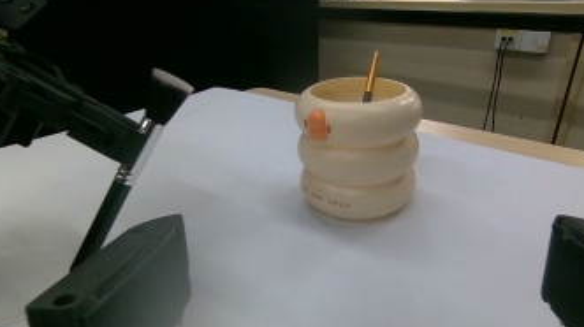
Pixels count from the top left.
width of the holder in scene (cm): 10
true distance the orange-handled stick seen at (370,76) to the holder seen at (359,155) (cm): 9
